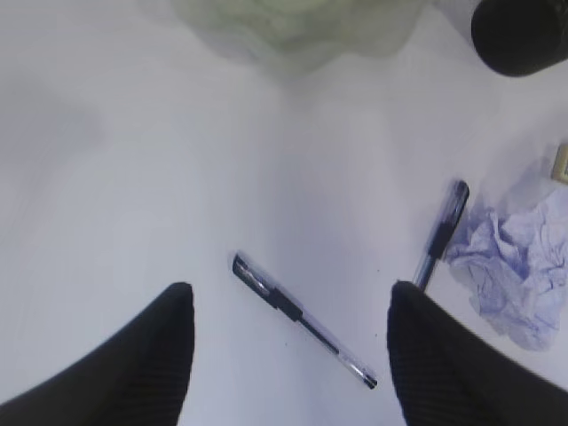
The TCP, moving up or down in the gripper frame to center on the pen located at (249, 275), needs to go 0.100 m down.
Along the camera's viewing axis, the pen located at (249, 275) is 0.330 m out.
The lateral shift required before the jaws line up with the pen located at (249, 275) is 0.030 m left.
